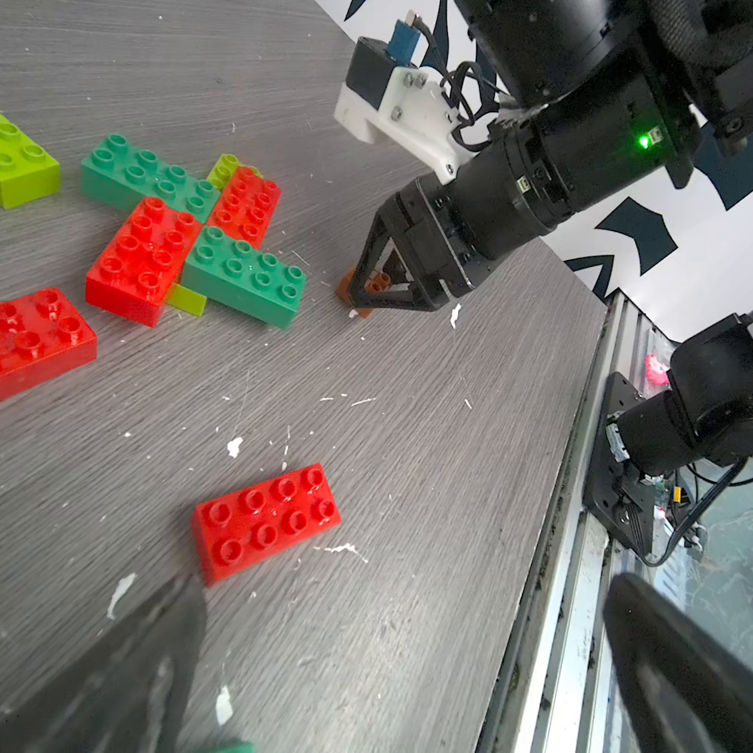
Q: left or right for the loose red brick
Reply in plain English.
A: Left, no doubt.
Q: left or right for the red-and-green cross
Reply in plain English.
A: Left, no doubt.
Q: Approach-axis distance from fingertips to the red-and-green cross, please. Reply in plain English.
A: About 179 millimeters.
Q: Along the gripper's axis, how far is the loose red brick ahead of the jaws? Reply in plain English.
A: Close to 84 millimeters.
